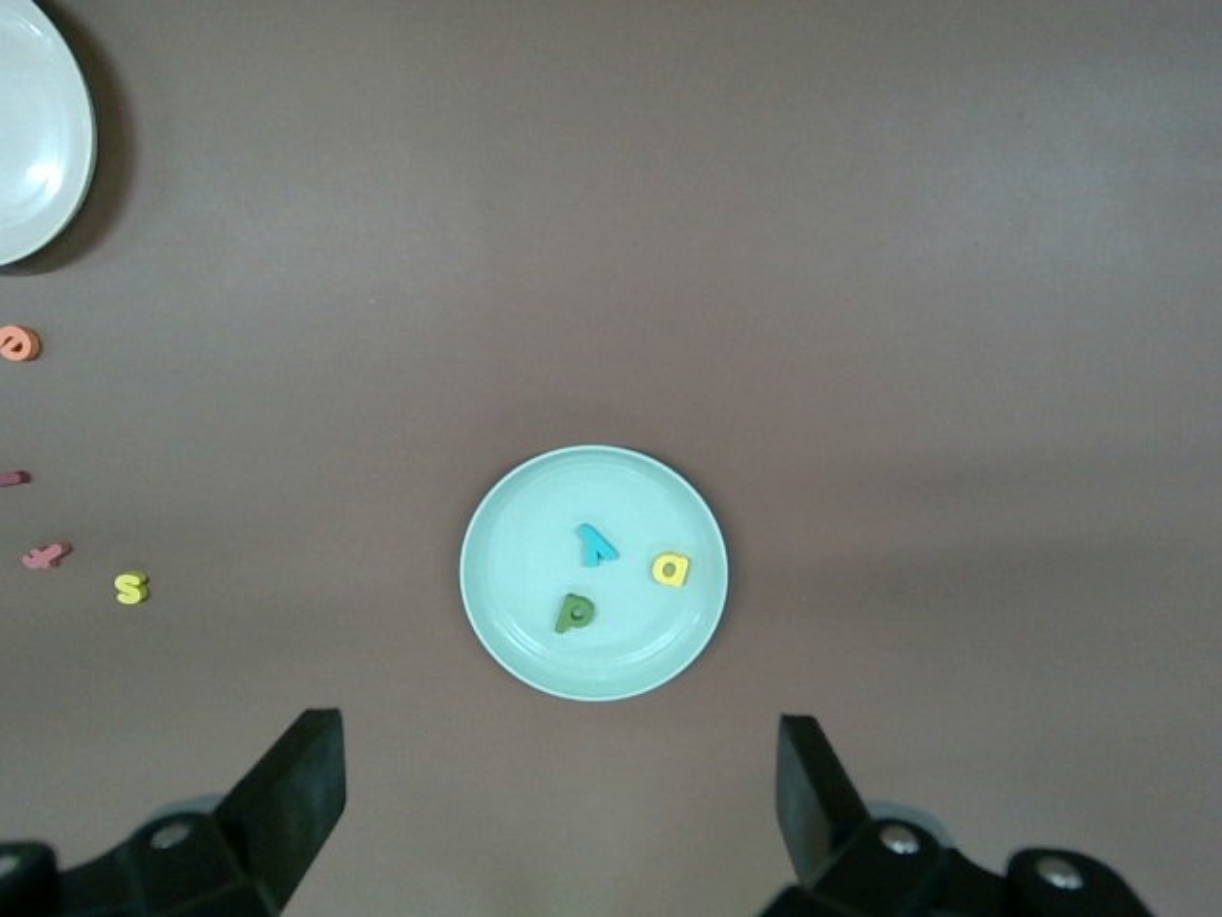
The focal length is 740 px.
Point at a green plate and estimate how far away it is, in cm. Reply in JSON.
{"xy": [592, 574], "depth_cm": 56.7}
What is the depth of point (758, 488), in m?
0.56
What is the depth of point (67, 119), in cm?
50.8
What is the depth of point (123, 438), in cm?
56.0
